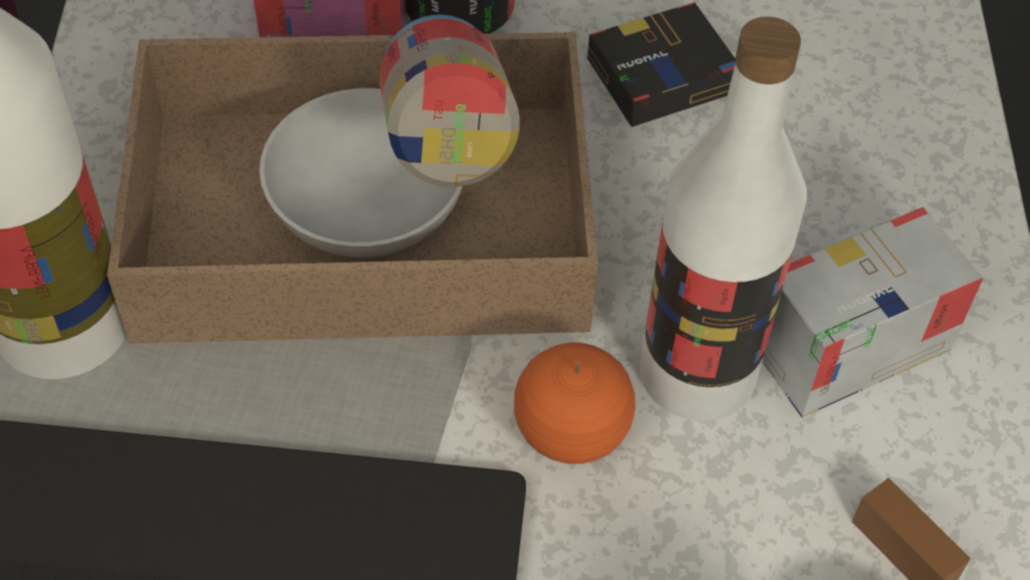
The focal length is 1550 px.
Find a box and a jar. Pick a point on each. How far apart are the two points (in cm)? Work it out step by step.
Box: at (868, 310), depth ≈ 93.3 cm
Jar: at (447, 102), depth ≈ 93.0 cm
Difference across the image ≈ 28.3 cm
Depth difference = 93.3 − 93.0 = 0.3 cm
Distance = √(difference across the image² + depth difference²) = √(28.3² + 0.3²) = 28.3 cm
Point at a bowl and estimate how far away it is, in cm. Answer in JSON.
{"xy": [348, 180], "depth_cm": 107.8}
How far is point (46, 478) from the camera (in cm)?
93.1
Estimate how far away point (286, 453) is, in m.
0.944
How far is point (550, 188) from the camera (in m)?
1.082
